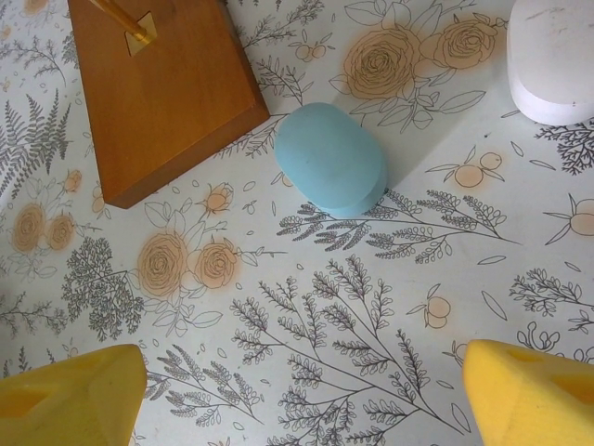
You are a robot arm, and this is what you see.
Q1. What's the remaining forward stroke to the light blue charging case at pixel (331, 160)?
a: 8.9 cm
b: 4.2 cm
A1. a

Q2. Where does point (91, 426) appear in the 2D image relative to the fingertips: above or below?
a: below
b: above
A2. a

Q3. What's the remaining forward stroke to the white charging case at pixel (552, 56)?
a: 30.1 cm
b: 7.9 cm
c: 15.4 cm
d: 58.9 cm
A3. b

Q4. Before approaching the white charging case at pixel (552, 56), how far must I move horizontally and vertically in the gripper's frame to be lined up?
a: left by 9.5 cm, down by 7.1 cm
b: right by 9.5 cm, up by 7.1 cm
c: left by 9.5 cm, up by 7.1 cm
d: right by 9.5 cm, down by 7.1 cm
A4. b

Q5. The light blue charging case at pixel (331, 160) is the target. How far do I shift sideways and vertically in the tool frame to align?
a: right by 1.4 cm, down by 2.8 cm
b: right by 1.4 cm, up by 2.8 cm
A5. b

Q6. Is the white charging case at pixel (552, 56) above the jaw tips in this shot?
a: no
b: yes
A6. b

